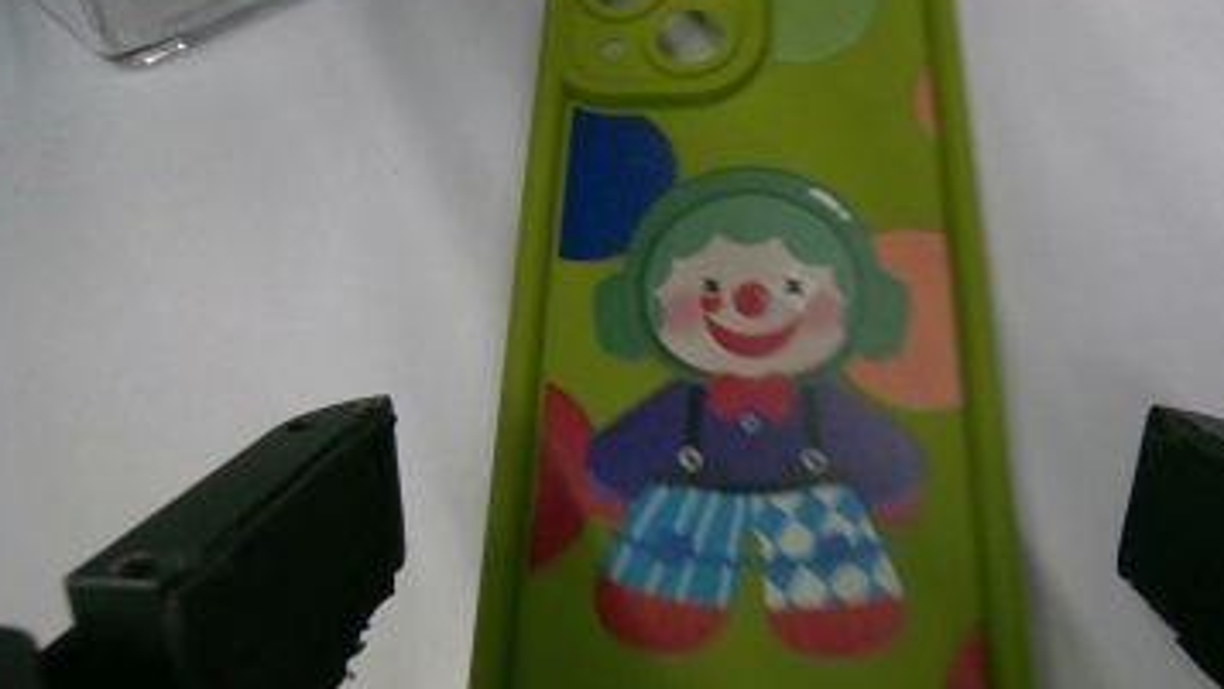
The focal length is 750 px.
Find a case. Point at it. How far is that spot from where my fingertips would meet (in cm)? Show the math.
Where the fingertips would meet: pixel (744, 410), depth: about 11.2 cm
Case: pixel (752, 611), depth: about 10.3 cm
Ahead = object depth - fingertip depth = 10.3 - 11.2 = -0.9 cm
Right of the fingertips: about 0.0 cm
Down from the fingertips: about 2.7 cm
Straight-line distance = sqrt(ahead^2 + right^2 + down^2) = sqrt((-0.9)^2 + 0.0^2 + 2.7^2) = 2.8 cm
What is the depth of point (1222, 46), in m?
0.143
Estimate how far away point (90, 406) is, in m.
0.131
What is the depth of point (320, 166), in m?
0.144
